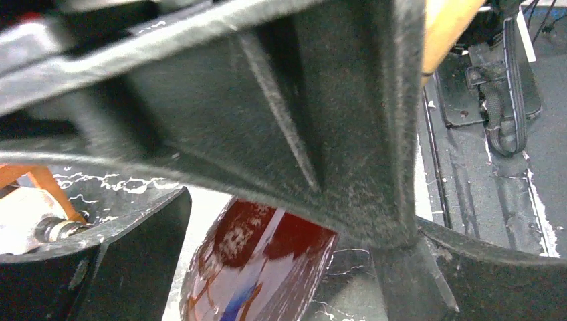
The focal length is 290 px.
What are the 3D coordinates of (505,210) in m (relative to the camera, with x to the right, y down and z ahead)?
(0.187, 0.039, 0.234)

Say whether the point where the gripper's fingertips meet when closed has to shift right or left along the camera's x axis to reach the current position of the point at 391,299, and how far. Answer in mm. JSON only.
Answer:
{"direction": "right", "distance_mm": 46}

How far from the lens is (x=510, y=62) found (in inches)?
9.55

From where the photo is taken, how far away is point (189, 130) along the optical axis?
62 mm

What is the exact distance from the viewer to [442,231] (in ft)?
0.298

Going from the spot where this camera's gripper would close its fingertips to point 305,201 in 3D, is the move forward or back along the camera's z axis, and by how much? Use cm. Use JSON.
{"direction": "back", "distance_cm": 7.5}

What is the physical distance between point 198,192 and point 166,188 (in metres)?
0.051

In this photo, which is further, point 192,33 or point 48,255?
point 48,255

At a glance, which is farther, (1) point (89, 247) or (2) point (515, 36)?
(2) point (515, 36)

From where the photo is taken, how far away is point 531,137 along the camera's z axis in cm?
23.6

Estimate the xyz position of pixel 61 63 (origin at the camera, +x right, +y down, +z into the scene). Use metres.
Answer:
(-0.033, -0.015, 0.043)

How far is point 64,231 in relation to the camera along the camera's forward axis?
0.291 m

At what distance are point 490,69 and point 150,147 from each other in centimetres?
29.9

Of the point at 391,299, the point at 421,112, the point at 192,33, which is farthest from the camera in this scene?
the point at 421,112

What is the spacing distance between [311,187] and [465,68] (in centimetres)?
27.2

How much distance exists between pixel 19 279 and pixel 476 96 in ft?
1.038

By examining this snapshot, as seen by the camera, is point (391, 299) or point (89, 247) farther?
point (391, 299)

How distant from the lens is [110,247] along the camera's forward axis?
8.3 centimetres

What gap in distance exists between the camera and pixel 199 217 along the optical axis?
33.7cm

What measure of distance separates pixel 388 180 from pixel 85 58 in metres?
0.063

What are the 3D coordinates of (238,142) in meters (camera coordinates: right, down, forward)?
(-0.009, -0.004, 0.063)

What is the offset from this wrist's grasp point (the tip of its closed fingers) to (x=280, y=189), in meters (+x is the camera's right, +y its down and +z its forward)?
(0.003, -0.011, -0.077)

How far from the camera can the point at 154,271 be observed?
111mm

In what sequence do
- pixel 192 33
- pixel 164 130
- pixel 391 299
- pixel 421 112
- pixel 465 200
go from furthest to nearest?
pixel 421 112, pixel 465 200, pixel 391 299, pixel 164 130, pixel 192 33

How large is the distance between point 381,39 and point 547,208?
0.879 feet

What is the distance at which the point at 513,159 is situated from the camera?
238 mm

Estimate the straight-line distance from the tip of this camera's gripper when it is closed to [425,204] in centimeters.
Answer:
17.2
